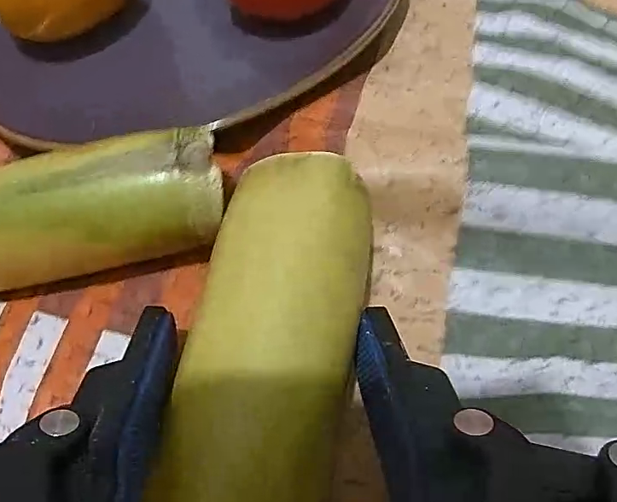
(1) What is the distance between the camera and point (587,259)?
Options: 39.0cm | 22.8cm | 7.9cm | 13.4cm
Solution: 13.4cm
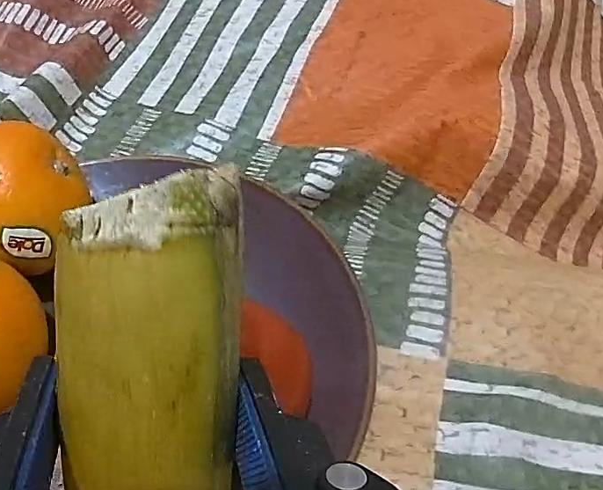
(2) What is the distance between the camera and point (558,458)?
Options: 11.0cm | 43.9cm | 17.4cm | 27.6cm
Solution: 17.4cm
